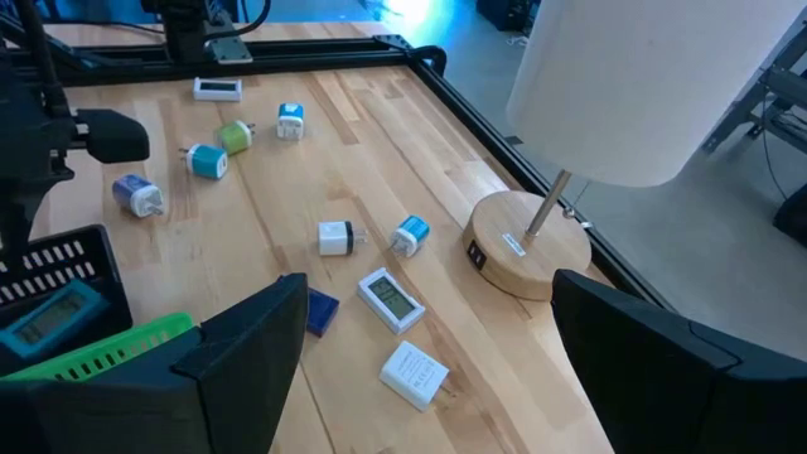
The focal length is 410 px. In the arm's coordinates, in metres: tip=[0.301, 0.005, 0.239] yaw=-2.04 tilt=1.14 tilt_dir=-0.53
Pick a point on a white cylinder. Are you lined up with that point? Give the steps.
White cylinder: at (637, 69)
Where the gripper would land if lowered vertically: below the picture
Gap right in the picture ≈ 0.141 m
Gap up in the picture ≈ 0.188 m
Picture right, in the arm's axes = (cos(yaw), sin(yaw)) = (cos(-2.04), sin(-2.04)) = (-0.452, -0.892)
Picture up, in the arm's axes = (-sin(yaw), cos(yaw)) = (0.892, -0.452)
Move = gap right · picture right + gap up · picture up = 0.141 · (-0.452, -0.892) + 0.188 · (0.892, -0.452) = (0.104, -0.211) m
Target = tip + move = (0.301, 0.005) + (0.104, -0.211) = (0.405, -0.206) m
Length of the move = √(0.104² + (-0.211)²) = 0.235 m
Lined up (within 0.02 m)? 0.235 ≥ 0.02, so no
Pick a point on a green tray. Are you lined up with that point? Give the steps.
Green tray: at (80, 365)
Where the gripper would land if lowered vertically: below the picture
Gap right in the picture ≈ -0.199 m
Gap up in the picture ≈ 0.059 m
Picture right, in the arm's axes = (cos(yaw), sin(yaw)) = (cos(-2.04), sin(-2.04)) = (-0.452, -0.892)
Picture up, in the arm's axes = (-sin(yaw), cos(yaw)) = (0.892, -0.452)
Move = gap right · picture right + gap up · picture up = -0.199 · (-0.452, -0.892) + 0.059 · (0.892, -0.452) = (0.143, 0.151) m
Target = tip + move = (0.301, 0.005) + (0.143, 0.151) = (0.444, 0.156) m
Length of the move = √(0.143² + 0.151²) = 0.208 m
Lined up (within 0.02 m)? 0.208 ≥ 0.02, so no
